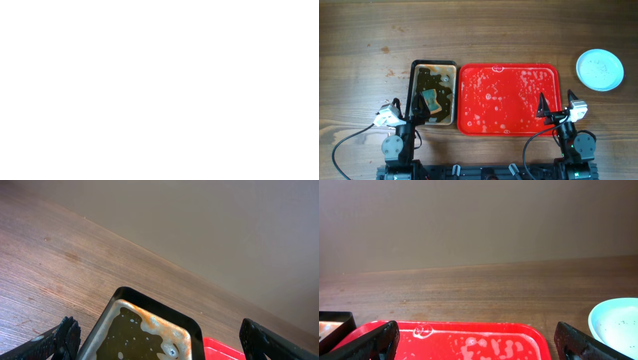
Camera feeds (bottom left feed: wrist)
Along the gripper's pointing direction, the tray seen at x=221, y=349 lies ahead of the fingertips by 174 millimeters.
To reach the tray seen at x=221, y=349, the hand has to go right.
